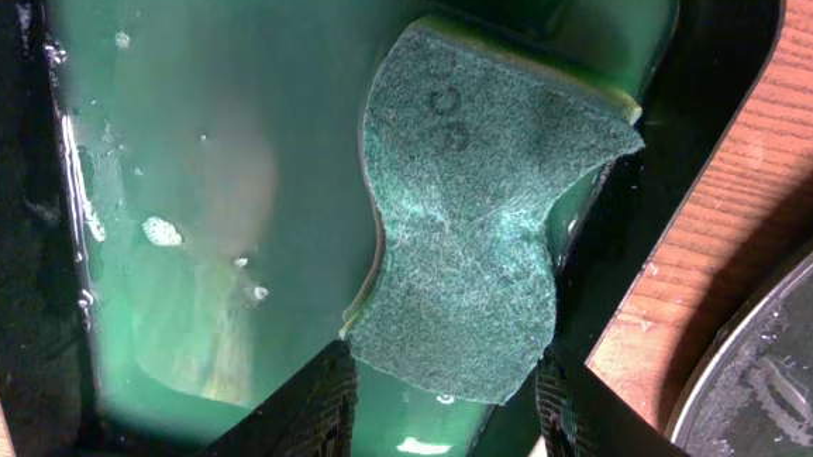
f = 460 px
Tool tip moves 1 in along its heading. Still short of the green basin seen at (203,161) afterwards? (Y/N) Y.
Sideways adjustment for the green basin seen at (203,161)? Left by 8.2 cm.
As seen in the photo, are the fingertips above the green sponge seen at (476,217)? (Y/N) N.
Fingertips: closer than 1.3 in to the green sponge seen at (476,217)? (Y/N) N.
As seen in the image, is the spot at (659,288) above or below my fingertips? Above.
